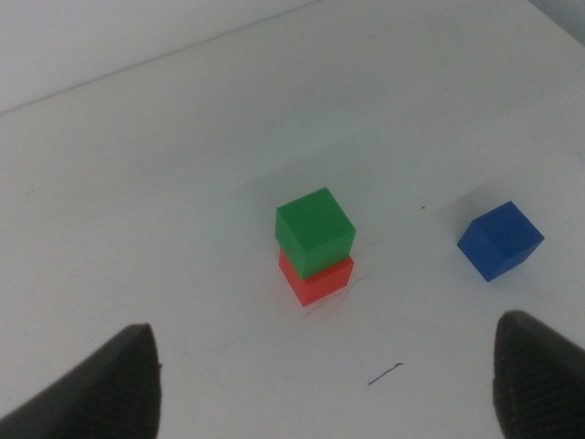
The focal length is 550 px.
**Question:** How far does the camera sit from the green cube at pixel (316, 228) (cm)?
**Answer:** The green cube at pixel (316, 228) lies at roughly 44.6 centimeters from the camera.

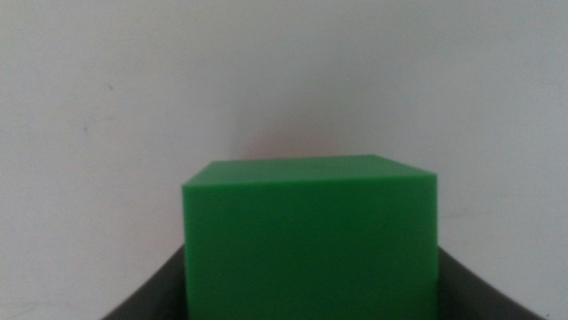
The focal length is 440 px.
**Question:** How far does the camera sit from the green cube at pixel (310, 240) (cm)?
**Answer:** The green cube at pixel (310, 240) lies at roughly 10.4 centimeters from the camera.

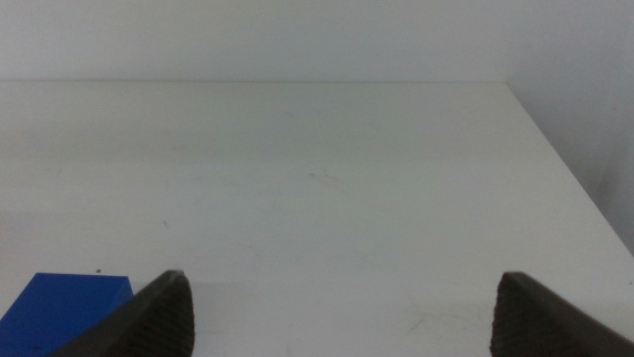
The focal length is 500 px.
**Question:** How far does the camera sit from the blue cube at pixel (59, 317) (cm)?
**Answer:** The blue cube at pixel (59, 317) lies at roughly 24.0 centimeters from the camera.

